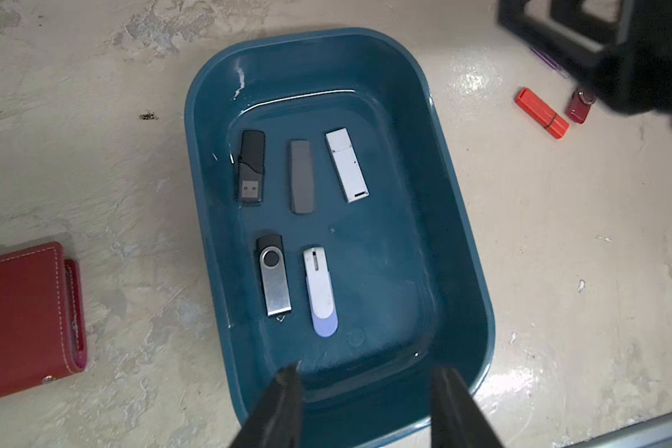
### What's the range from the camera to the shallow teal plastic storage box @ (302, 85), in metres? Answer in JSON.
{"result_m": 0.300}

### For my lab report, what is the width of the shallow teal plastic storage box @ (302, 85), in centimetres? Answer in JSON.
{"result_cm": 16.0}

